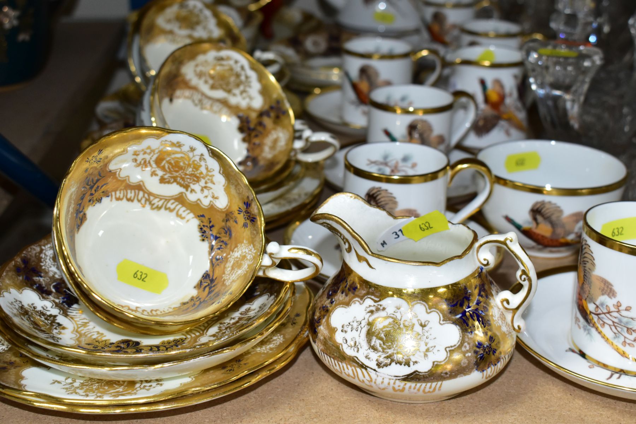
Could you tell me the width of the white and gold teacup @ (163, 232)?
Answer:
roughly 8.5 cm
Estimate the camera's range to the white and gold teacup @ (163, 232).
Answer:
roughly 43.8 cm
